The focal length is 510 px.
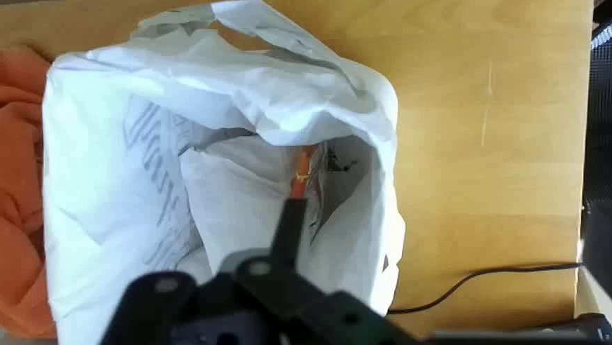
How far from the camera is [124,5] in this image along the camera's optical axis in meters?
0.61

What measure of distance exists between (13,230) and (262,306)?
0.60 metres

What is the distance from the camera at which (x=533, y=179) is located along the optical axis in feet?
1.75

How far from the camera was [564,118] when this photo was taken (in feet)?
1.65

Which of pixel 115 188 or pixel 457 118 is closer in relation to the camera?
pixel 115 188

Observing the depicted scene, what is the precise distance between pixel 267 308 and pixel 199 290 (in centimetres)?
1.9

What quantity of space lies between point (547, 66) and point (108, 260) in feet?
1.41

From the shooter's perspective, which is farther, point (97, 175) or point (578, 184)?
point (578, 184)

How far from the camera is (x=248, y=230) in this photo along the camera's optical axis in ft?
1.51

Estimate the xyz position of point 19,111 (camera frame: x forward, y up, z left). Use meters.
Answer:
(0.625, 0.071, 0.331)

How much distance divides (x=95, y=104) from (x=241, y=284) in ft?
0.85

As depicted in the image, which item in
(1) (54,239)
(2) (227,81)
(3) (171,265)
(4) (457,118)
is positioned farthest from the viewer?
(4) (457,118)

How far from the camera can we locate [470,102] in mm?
525

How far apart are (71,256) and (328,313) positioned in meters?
0.30

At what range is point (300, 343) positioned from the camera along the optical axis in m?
0.09

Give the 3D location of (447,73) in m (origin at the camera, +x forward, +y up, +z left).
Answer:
(0.522, 0.103, -0.147)

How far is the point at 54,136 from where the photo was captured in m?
0.32

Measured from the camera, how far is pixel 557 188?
528 millimetres

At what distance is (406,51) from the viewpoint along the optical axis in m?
0.53

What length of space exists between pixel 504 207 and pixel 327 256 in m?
0.23

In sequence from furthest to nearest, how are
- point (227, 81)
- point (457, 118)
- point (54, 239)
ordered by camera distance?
point (457, 118), point (54, 239), point (227, 81)

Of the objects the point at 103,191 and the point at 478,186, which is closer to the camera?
the point at 103,191

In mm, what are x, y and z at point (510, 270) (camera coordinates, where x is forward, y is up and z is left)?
(571, -112, -234)
